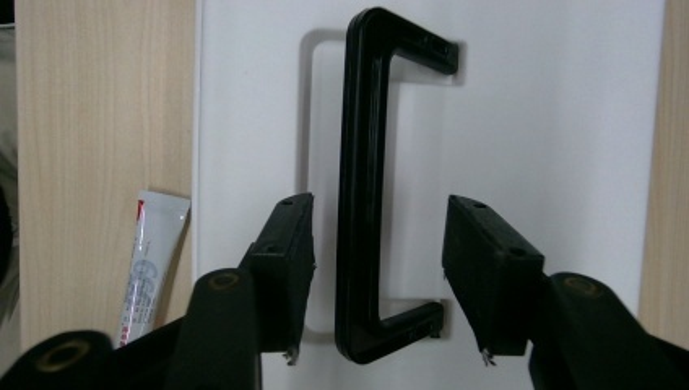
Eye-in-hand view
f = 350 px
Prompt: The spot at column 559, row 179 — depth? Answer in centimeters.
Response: Maybe 13.6 centimeters.

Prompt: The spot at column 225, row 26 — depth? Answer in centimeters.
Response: Maybe 11.6 centimeters.

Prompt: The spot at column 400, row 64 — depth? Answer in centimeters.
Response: Maybe 12.6 centimeters.

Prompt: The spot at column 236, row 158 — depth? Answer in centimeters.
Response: Maybe 11.9 centimeters.

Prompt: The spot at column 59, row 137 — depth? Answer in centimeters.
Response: Maybe 24.2 centimeters.

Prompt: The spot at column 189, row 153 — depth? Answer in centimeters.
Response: Maybe 25.4 centimeters.

